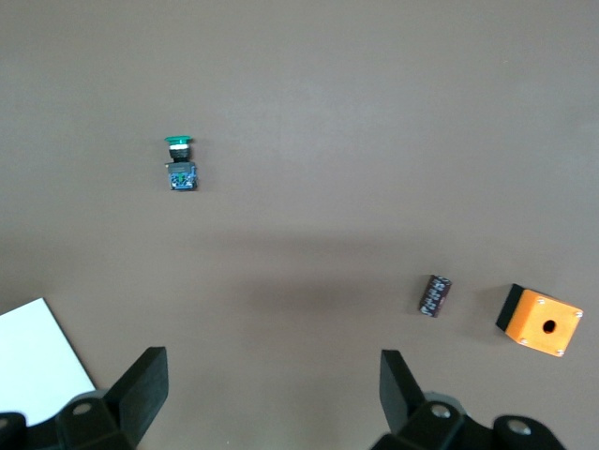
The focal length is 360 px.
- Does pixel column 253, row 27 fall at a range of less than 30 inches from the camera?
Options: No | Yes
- Yes
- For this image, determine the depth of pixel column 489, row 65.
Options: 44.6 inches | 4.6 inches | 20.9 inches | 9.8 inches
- 20.9 inches
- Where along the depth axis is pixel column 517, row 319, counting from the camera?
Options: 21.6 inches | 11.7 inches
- 21.6 inches
